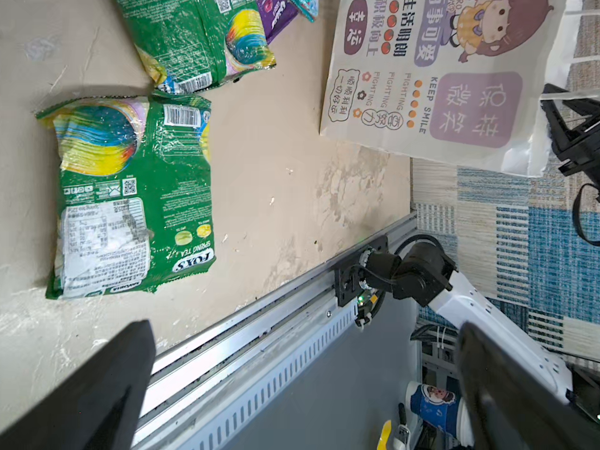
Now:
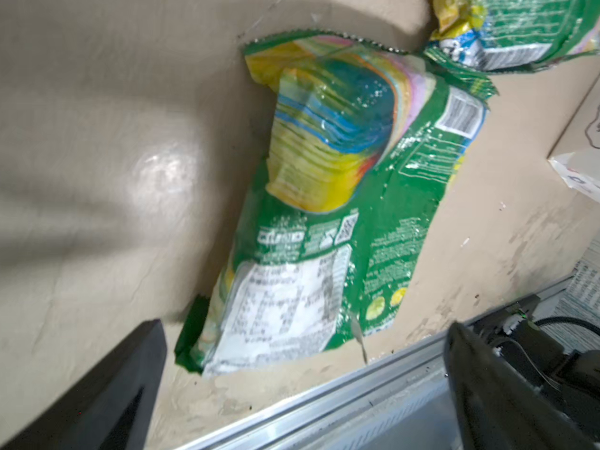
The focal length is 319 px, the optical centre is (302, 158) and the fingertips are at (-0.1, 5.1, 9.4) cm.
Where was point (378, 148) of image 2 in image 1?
[130, 142]
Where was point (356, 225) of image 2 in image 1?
[138, 185]
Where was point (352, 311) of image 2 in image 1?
[160, 238]
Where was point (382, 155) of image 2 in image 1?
[137, 145]
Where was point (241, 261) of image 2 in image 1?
[61, 211]
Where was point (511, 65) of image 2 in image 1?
[201, 86]
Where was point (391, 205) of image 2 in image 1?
[165, 175]
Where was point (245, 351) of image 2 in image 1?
[84, 264]
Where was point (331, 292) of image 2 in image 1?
[135, 225]
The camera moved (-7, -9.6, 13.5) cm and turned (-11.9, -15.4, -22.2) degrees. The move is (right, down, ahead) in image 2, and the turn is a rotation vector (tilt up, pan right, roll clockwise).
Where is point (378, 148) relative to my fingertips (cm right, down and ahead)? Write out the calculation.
In image 1: (130, 142)
Lens distortion: small
With the camera's turn undone = (130, 142) rotated by (11.9, 15.4, 22.2) degrees = (251, 34)
Parallax in x = 251 − 378 = -127 px
Pixels from centre = 251 − 302 = -51 px
Depth = (focal length × move right − pixels from centre × move ahead) ÷ parallax = (319 × (-7) − (-51) × 13.5) ÷ (-127) = (-2233 − (-688.5)) ÷ (-127) = -1544.5 ÷ (-127) = 12.2 cm
Right of the camera = (x − centre x) × depth ÷ focal length = (378 − 302) × 12.2 ÷ 319 = 2.9 cm
Down from the camera = (y − centre y) × depth ÷ focal length = (148 − 158) × 12.2 ÷ 319 = -0.4 cm
From the fingertips = (right, down, depth) − fingertips = (2.9, -0.4, 12.2) − (-0.1, 5.1, 9.4) = (3.0, -5.5, 2.8) cm
Between the fingers? no
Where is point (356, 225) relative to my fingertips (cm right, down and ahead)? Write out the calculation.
In image 1: (138, 185)
Lens distortion: small
With the camera's turn undone = (138, 185) rotated by (11.9, 15.4, 22.2) degrees = (245, 76)
Parallax in y = 76 − 225 = -149 px
Pixels from centre = 76 − 158 = -82 px
Depth = (focal length × move down − pixels from centre × move ahead) ÷ parallax = (319 × (-9.6) − (-82) × 13.5) ÷ (-149) = (-3062.4 − (-1107)) ÷ (-149) = -1955.4 ÷ (-149) = 13.1 cm
Right of the camera ≈ 2.2 cm
Down from the camera ≈ 2.6 cm
From the fingertips = (right, down, depth) − fingertips = (2.2, 2.6, 13.1) − (-0.1, 5.1, 9.4) = (2.3, -2.5, 3.7) cm
Between the fingers? no
